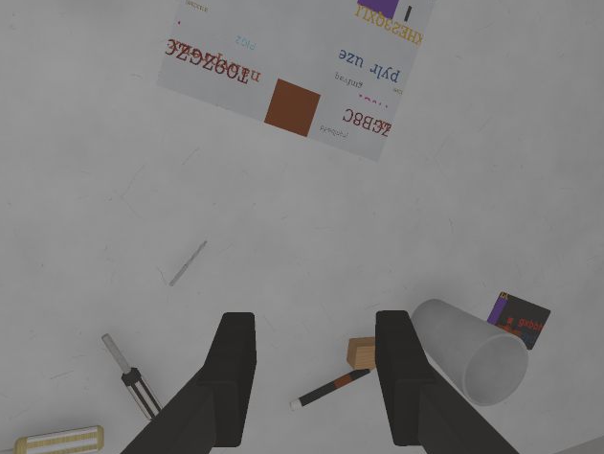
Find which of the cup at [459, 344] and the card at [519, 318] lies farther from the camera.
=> the card
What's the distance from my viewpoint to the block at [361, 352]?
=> 0.516 m
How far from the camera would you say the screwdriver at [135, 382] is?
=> 0.448 m
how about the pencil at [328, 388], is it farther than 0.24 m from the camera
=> yes
